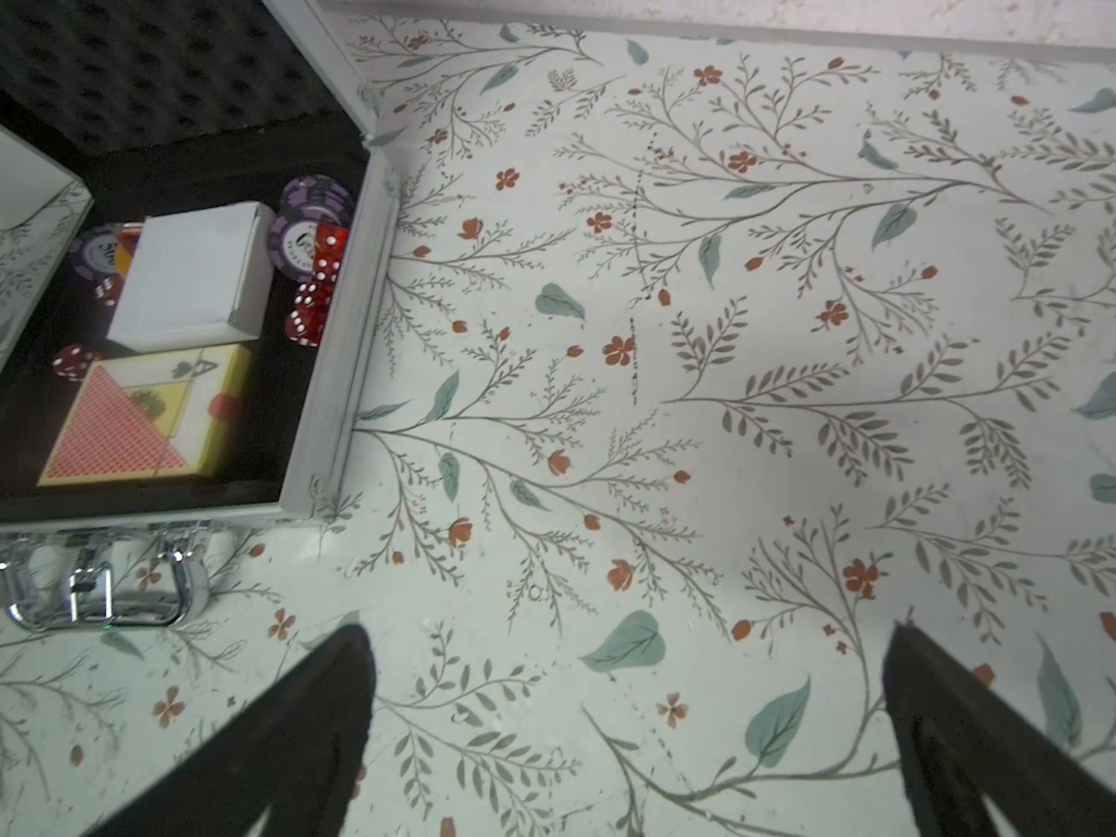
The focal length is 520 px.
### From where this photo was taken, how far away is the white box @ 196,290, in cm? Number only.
29.2

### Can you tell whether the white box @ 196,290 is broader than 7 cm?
Yes

